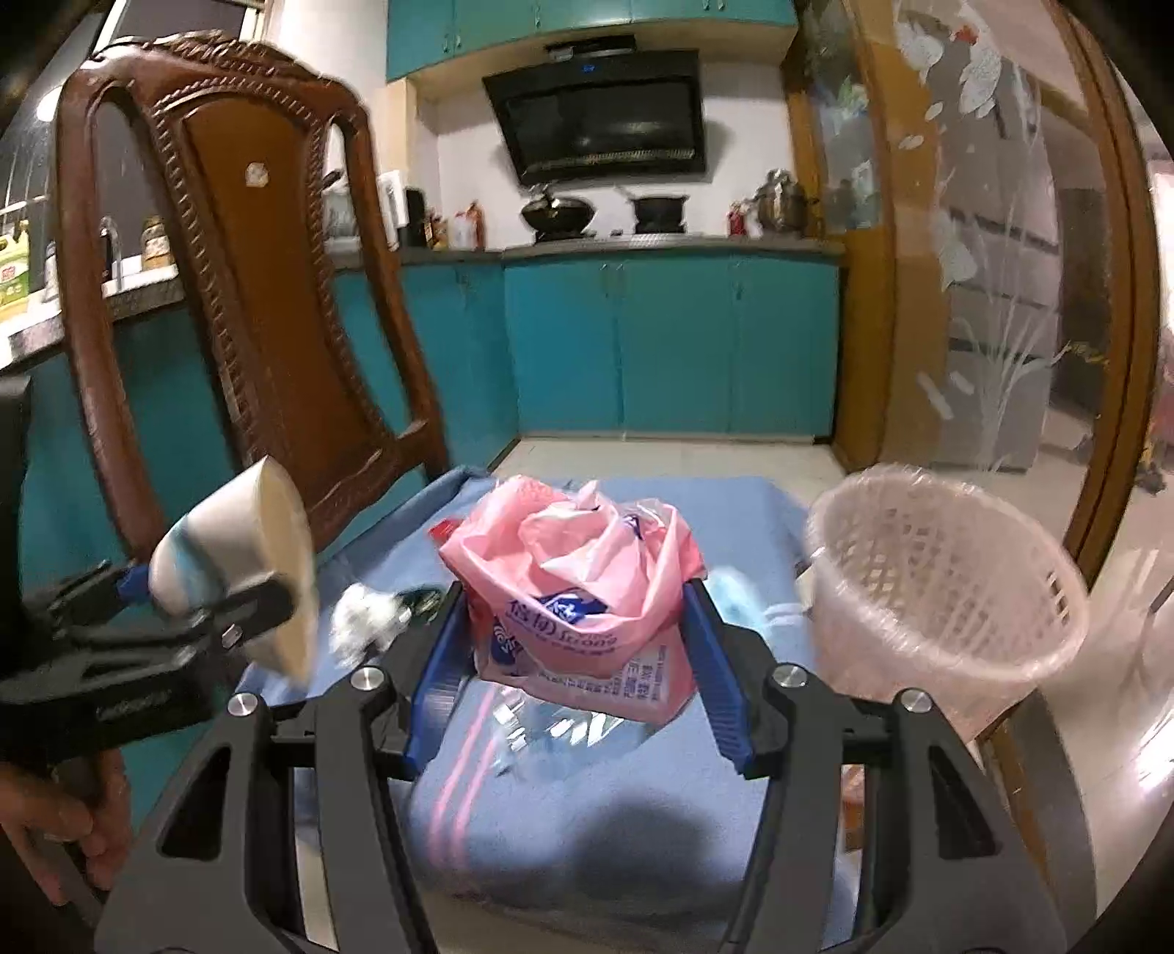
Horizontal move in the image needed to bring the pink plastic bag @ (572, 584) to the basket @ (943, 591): right.
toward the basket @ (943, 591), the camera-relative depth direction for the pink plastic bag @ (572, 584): farther
